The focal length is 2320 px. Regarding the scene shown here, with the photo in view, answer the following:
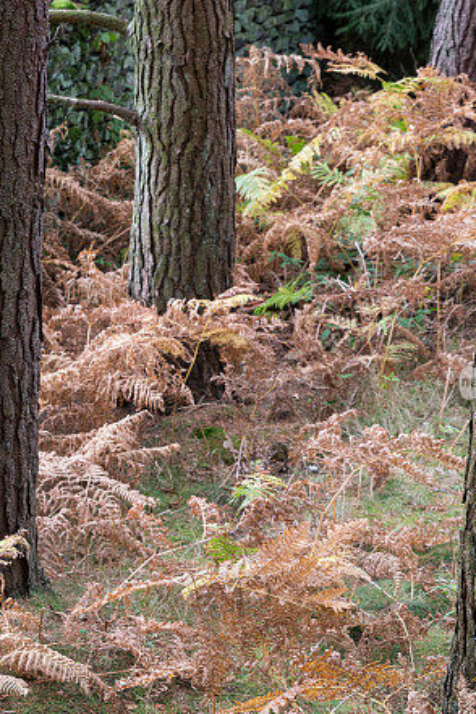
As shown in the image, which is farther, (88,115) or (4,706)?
(88,115)

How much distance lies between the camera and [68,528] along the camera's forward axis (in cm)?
943

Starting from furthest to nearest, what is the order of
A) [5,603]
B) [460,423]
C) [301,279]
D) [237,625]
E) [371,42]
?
[371,42], [301,279], [460,423], [5,603], [237,625]

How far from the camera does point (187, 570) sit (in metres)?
7.60

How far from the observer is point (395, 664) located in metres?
8.29

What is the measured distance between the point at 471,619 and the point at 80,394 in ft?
17.4

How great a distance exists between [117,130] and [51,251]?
2.94 meters

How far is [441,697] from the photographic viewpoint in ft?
22.5

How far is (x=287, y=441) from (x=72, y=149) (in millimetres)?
5314

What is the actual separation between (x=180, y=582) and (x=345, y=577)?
1732 mm

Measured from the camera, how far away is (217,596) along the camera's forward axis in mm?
7018

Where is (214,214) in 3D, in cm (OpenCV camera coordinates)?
(-13, -78, 1272)

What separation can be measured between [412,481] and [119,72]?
757 cm

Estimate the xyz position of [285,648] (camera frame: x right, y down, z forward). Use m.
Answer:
(0.14, 0.88, 7.00)

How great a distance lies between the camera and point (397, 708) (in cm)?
742

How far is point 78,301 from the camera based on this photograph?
13994mm

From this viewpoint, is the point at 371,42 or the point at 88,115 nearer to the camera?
the point at 88,115

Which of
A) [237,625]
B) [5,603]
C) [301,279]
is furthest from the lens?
[301,279]

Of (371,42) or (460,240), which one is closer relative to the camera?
(460,240)

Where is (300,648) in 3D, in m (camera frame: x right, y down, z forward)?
(0.18, 0.85, 6.74)

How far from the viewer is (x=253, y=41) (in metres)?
20.4

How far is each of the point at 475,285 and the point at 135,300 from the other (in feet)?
8.64

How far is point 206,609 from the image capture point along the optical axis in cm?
722
